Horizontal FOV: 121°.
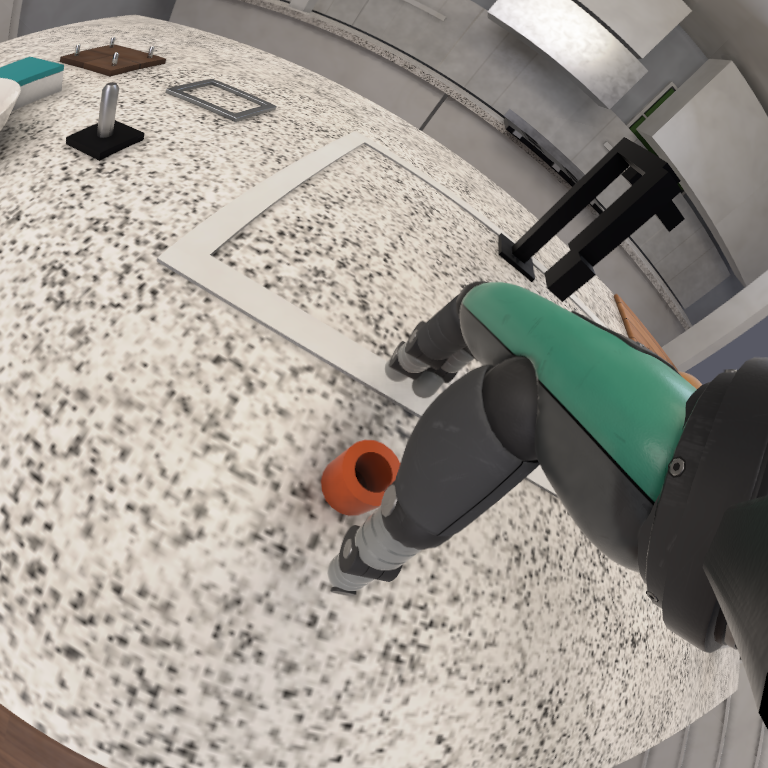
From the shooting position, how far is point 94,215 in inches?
8.81

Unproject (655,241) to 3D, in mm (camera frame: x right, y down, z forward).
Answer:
(2864, -1503, 2887)

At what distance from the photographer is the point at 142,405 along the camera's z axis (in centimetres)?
19.1

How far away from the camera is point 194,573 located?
0.163m

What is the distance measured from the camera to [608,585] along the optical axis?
0.325m

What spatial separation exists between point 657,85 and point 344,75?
2.822 metres

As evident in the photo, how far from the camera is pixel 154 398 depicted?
0.197 meters

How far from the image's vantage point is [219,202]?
1.000 ft

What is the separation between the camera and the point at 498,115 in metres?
2.436

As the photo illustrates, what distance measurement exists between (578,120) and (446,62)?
128.5 cm

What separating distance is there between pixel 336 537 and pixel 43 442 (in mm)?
194

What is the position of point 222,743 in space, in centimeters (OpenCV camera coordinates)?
(-8.8, 19.7, 11.5)

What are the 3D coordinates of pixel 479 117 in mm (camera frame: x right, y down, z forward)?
(721, -2011, 2170)

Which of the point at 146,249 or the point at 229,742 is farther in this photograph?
the point at 146,249

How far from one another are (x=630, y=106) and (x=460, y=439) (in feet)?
12.930

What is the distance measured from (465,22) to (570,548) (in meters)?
3.668

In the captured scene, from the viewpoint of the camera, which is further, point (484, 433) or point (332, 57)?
point (332, 57)

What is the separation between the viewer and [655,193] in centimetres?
29.6

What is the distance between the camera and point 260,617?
0.553 feet

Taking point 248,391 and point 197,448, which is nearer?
point 197,448

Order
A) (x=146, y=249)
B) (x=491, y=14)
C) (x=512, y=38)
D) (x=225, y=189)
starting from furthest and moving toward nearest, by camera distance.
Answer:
(x=512, y=38), (x=491, y=14), (x=225, y=189), (x=146, y=249)

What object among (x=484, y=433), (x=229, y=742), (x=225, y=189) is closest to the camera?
(x=484, y=433)

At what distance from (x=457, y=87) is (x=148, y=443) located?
3.335 metres
